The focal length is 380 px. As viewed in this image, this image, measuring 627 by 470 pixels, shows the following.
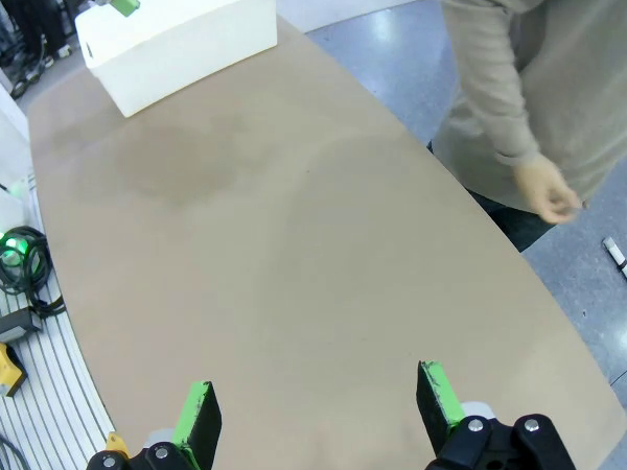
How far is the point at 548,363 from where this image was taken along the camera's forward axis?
38.1 cm

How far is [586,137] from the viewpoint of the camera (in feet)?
1.361

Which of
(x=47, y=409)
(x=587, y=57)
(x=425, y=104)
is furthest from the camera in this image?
(x=425, y=104)

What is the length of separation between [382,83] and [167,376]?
1634 millimetres

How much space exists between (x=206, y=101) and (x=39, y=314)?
477mm

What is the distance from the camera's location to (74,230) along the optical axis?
567 millimetres

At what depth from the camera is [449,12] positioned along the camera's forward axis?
38.2 cm

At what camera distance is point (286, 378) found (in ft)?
1.412

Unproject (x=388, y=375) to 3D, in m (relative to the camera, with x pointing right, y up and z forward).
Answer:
(0.087, -0.161, 0.413)

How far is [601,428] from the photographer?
1.086ft

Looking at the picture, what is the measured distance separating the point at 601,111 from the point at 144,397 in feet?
2.322

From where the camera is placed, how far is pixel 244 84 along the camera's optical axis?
24.82 inches

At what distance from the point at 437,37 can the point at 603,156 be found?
5.409 ft

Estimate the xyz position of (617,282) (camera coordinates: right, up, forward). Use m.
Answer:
(1.188, -0.168, 1.151)

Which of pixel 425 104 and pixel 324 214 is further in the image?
pixel 425 104

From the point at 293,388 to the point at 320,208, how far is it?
0.235m

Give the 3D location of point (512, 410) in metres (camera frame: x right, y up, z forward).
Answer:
(0.233, -0.201, 0.369)

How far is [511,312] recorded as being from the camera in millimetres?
414

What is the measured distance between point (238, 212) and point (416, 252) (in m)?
0.248

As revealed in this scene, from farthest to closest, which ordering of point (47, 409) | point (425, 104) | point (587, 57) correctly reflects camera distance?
point (425, 104) → point (47, 409) → point (587, 57)

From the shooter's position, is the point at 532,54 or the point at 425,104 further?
the point at 425,104

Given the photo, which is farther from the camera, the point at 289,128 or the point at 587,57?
the point at 289,128

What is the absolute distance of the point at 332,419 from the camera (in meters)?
0.403
